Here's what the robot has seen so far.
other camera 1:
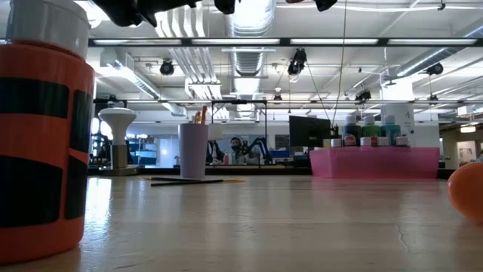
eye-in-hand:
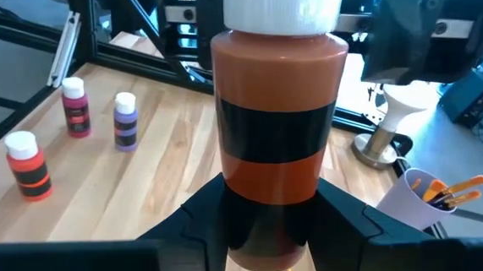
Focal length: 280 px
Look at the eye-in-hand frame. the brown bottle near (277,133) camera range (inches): 2.7
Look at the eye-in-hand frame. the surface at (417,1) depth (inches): 4.6
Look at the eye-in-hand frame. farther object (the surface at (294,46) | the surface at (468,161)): surface at (468,161)
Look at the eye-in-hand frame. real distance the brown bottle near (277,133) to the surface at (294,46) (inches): 0.8
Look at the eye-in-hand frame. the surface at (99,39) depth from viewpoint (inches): 23.9
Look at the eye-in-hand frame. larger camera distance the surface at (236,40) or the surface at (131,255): surface at (236,40)
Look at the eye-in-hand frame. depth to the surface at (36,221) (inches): 13.4
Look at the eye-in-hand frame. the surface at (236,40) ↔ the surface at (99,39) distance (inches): 25.8
